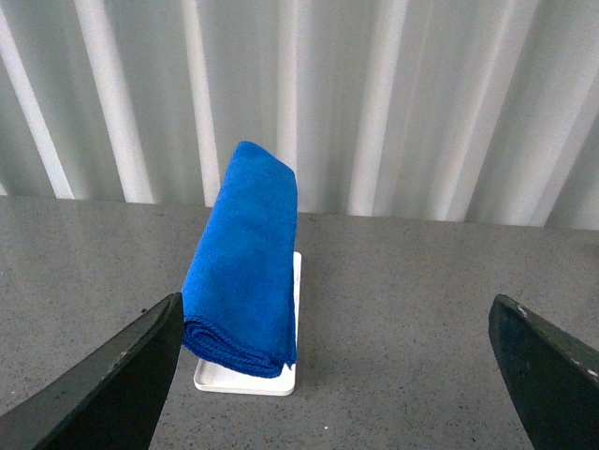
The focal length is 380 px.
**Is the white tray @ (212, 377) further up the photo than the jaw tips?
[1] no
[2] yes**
[1]

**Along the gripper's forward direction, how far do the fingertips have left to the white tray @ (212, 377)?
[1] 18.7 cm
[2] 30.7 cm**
[1]

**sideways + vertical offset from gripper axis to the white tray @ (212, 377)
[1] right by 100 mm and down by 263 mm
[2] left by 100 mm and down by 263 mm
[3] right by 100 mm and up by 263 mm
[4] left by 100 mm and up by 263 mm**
[2]

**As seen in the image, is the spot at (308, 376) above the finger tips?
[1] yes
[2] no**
[2]

